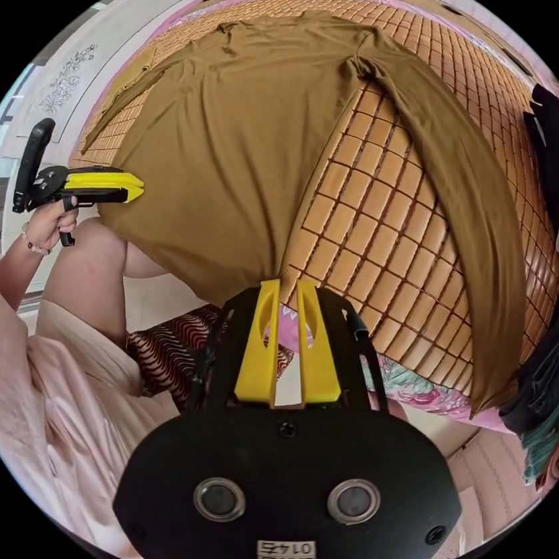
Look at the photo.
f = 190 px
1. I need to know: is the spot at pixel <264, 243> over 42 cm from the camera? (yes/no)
no
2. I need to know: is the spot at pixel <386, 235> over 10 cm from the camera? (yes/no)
yes
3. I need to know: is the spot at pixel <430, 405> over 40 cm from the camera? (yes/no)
no
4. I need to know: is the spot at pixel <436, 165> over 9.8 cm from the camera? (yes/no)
yes
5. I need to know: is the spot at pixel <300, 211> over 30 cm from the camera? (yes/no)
no
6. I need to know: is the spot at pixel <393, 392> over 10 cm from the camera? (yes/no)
yes
